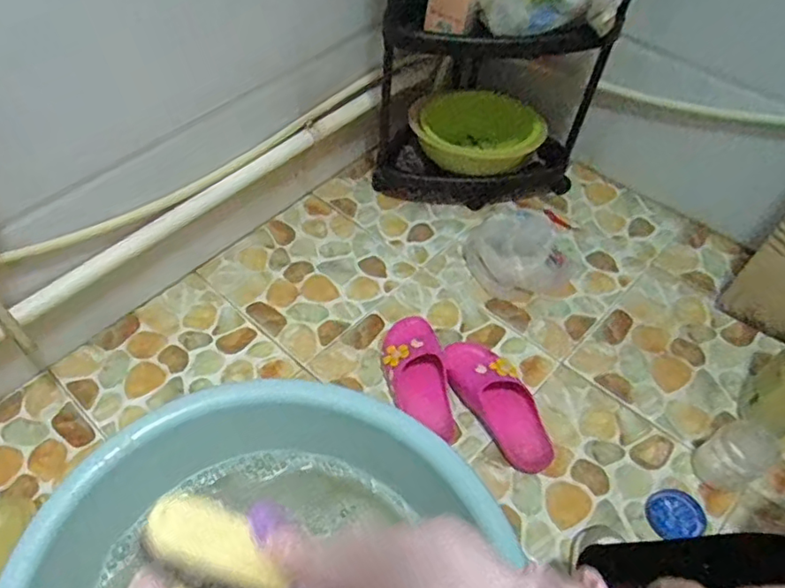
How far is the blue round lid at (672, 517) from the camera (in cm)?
82.4
